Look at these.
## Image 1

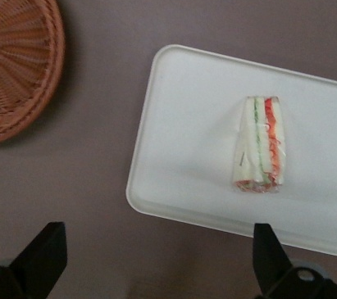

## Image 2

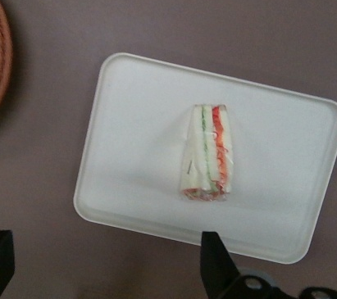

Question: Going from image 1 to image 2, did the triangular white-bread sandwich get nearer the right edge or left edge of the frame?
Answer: Left edge

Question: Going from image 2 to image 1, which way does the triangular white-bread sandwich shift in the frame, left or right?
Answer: Right

